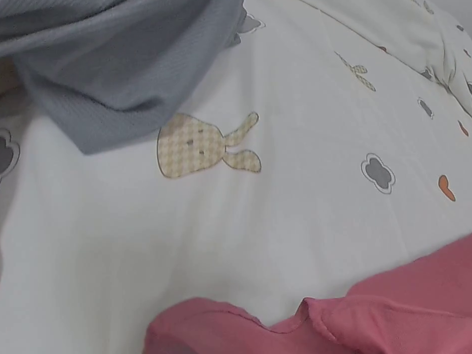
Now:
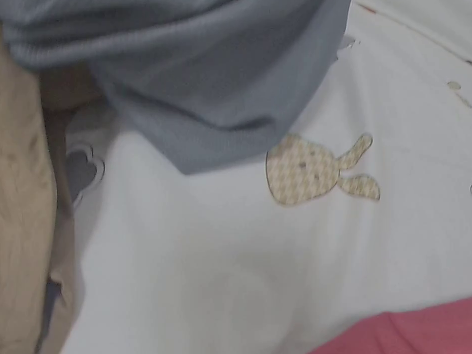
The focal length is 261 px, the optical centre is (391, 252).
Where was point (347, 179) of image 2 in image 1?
[232, 154]
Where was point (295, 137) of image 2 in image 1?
[186, 117]
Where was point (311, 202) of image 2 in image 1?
[194, 175]
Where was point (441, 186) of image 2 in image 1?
[328, 162]
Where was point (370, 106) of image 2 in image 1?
[263, 87]
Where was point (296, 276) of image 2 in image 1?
[177, 241]
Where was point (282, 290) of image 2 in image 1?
[165, 254]
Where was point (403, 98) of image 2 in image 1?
[300, 80]
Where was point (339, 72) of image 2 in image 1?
[237, 55]
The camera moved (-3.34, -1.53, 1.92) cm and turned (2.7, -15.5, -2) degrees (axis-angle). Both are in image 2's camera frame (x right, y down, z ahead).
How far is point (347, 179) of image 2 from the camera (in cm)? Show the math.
In image 1: (232, 154)
Lens distortion: too large to triangulate
Estimated depth ≈ 16.3 cm
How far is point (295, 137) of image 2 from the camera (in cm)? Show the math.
In image 1: (186, 117)
Lens distortion: too large to triangulate
Estimated depth ≈ 15.5 cm
